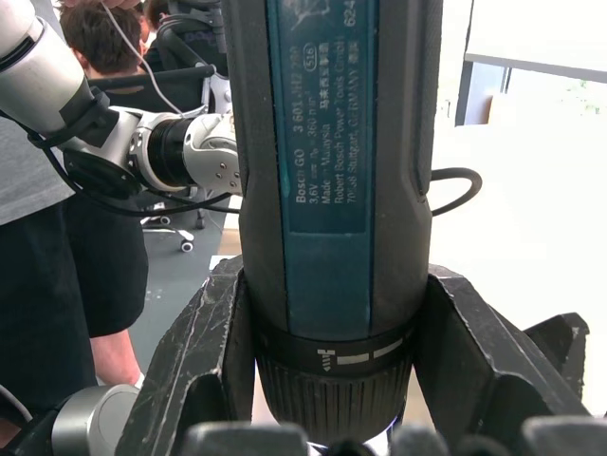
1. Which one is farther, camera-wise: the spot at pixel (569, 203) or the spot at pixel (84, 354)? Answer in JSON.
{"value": "spot at pixel (84, 354)"}
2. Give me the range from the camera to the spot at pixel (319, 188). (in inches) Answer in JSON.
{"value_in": 2.4}
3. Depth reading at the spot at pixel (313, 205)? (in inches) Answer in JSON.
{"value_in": 2.5}
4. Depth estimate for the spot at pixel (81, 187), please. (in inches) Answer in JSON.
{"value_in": 12.6}
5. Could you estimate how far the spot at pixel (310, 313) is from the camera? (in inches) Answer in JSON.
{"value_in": 2.7}
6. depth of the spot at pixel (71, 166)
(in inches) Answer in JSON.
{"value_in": 11.8}
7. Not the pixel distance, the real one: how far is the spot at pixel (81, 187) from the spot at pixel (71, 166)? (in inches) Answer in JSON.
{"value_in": 1.0}
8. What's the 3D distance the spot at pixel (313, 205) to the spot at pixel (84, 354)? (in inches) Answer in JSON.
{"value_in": 25.7}
